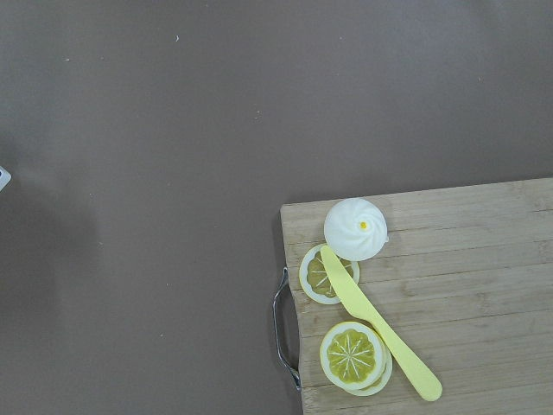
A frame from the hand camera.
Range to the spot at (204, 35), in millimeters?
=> 445
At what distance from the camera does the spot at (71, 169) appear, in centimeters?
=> 41.5
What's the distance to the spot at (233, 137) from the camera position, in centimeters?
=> 42.7
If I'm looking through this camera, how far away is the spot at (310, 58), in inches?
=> 17.5
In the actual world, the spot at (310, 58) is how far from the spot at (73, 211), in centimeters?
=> 30.0
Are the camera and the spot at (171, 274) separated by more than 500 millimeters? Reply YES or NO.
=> NO.
